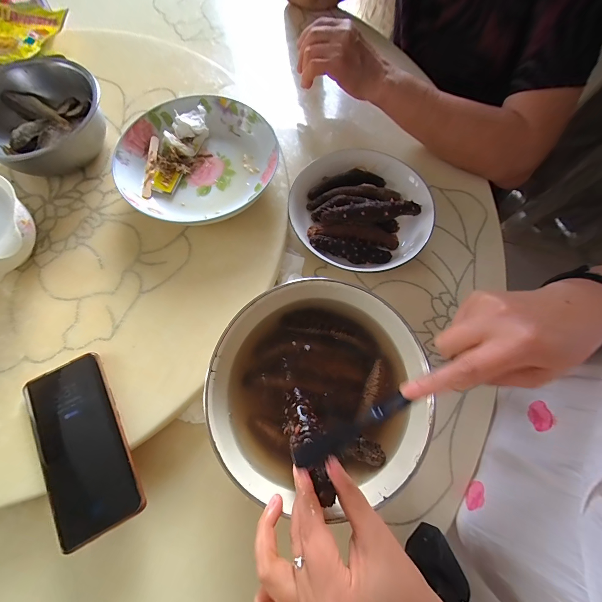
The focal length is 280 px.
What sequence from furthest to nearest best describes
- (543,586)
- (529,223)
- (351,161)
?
(529,223) > (351,161) > (543,586)

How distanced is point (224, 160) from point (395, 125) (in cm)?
25.8

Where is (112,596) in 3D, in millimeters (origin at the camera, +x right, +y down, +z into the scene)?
(-181, 283, 271)

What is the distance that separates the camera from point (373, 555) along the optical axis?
0.19m

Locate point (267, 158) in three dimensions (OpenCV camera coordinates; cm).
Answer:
(-4.3, -18.2, 36.1)

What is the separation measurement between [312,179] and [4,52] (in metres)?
0.46

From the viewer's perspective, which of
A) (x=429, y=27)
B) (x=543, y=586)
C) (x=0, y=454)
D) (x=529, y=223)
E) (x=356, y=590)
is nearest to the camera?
(x=356, y=590)

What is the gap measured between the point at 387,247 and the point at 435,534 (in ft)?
1.00

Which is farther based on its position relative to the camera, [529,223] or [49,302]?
[529,223]

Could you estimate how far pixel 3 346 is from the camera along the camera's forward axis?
304 mm

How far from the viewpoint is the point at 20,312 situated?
31.6cm

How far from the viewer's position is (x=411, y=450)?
0.25m

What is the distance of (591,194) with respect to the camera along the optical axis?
3.246 feet

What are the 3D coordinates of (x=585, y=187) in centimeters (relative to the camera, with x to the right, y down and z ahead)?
(94.6, -37.9, 94.0)

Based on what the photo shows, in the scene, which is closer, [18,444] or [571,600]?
[571,600]

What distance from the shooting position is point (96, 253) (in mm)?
341

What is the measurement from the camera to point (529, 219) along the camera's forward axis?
1.13 metres

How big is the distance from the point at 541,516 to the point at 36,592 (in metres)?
0.46

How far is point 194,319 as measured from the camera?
1.049ft

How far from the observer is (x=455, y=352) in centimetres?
21.3

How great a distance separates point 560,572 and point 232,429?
0.26m

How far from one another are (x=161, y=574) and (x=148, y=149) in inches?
18.76
